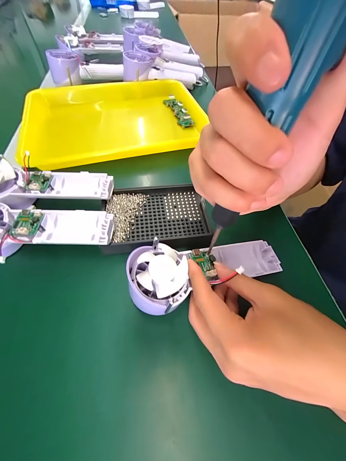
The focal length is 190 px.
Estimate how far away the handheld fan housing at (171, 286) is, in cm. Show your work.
Endpoints: (129, 294), (267, 243)
True size: about 16.0 cm
Apparent size = sqrt((267 - 129)^2 + (294 - 243)^2) = 147 px
Distance from the camera = focal length * true size / apparent size = 190 * 16.0 / 147 = 20.7 cm
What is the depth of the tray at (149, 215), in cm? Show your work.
Endpoints: (100, 247), (210, 240)
True size: about 14.5 cm
Apparent size = sqrt((210 - 100)^2 + (247 - 240)^2) = 110 px
Distance from the camera = focal length * true size / apparent size = 190 * 14.5 / 110 = 25.0 cm
